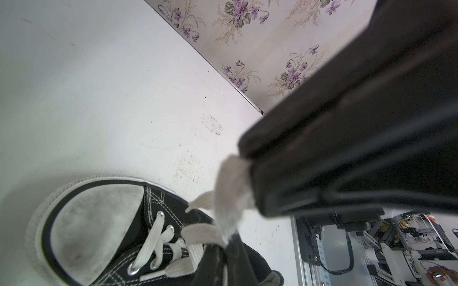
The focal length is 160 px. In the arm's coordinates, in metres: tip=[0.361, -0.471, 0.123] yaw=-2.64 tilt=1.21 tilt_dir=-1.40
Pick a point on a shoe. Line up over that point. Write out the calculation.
Shoe: at (105, 227)
Spot straight below the gripper: (173, 241)
Gap right in the image ≈ -0.052 m
Gap up in the image ≈ 0.006 m
Image right, in the arm's axes = (cos(yaw), sin(yaw)) = (cos(-2.64), sin(-2.64)) = (-0.877, -0.481)
Image up, in the arm's axes = (-sin(yaw), cos(yaw)) = (0.481, -0.877)
Move = gap right × image right + gap up × image up = -0.052 × (-0.877, -0.481) + 0.006 × (0.481, -0.877) = (0.048, 0.020) m
New position = tip + move = (0.361, -0.471) + (0.048, 0.020) = (0.409, -0.451) m
Length of the move = √(0.048² + 0.020²) = 0.052 m
Lined up before the move (within 0.02 m)? 0.052 ≥ 0.02, so no
